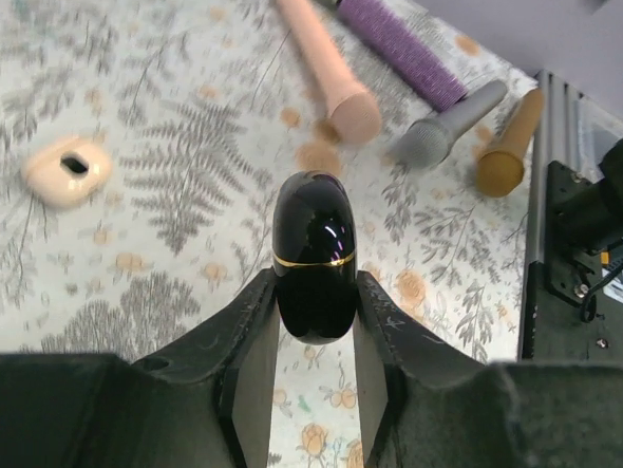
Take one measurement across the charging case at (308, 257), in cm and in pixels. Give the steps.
Real span: about 2.1 cm
Edges: (274, 258), (355, 256)
Apparent span = sqrt((355 - 274)^2 + (258 - 256)^2) = 81 px
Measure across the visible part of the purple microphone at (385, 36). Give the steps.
Real span: about 4.6 cm
Edges: (373, 50), (401, 20)
Apparent span = sqrt((401 - 373)^2 + (50 - 20)^2) = 41 px
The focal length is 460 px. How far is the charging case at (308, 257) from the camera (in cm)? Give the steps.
Distance from the camera = focal length * real span / apparent span = 460 * 2.1 / 81 = 11.9 cm
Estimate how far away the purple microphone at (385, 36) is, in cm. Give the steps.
Distance from the camera = focal length * real span / apparent span = 460 * 4.6 / 41 = 51.6 cm
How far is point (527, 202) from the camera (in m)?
0.521
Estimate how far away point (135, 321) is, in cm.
29.6
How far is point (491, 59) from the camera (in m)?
0.659
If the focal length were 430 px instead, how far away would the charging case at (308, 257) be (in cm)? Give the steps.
Distance from the camera = focal length * real span / apparent span = 430 * 2.1 / 81 = 11.1 cm
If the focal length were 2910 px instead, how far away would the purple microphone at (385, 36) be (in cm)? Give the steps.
Distance from the camera = focal length * real span / apparent span = 2910 * 4.6 / 41 = 326.5 cm
